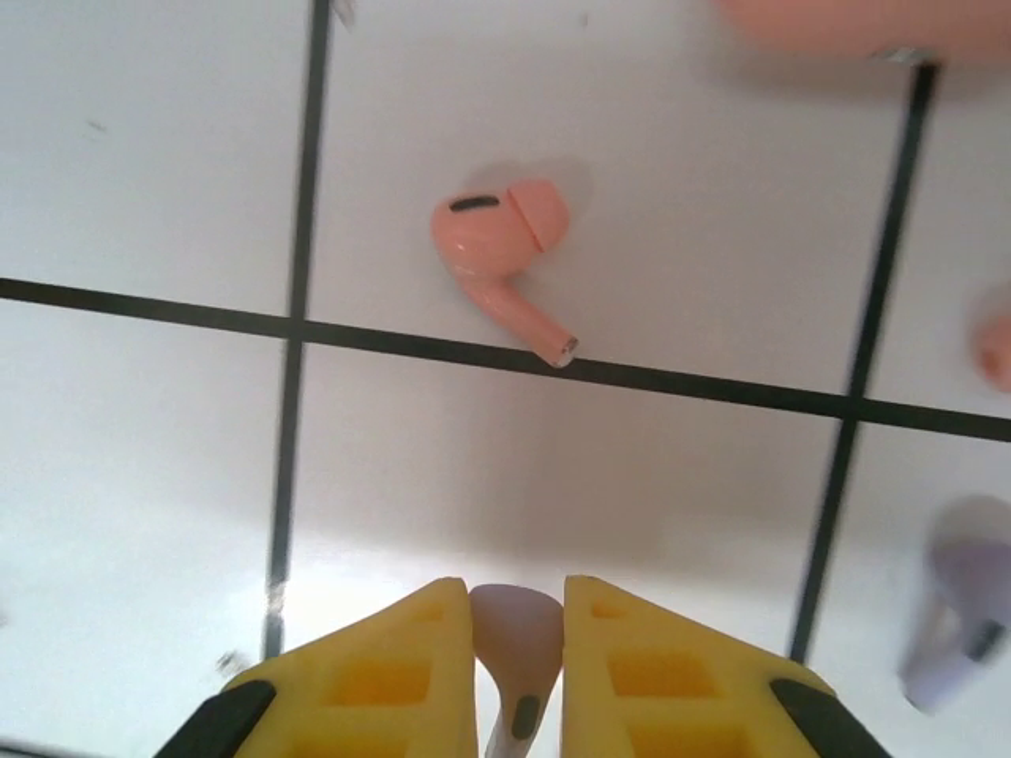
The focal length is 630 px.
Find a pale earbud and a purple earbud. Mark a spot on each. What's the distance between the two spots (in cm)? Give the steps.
Pale earbud: pixel (520, 640), depth ≈ 8.9 cm
Purple earbud: pixel (983, 588), depth ≈ 10.2 cm
Offset in the image plane ≈ 7.7 cm
Depth offset = 10.2 - 8.9 = 1.3 cm
Total distance = √(offset in the image plane² + depth offset²) = √(7.7² + 1.3²) = 7.8 cm
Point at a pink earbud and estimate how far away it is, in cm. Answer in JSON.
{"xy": [503, 255], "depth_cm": 9.8}
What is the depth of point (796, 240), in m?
0.104
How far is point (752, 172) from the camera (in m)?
0.103
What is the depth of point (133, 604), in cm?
12.6
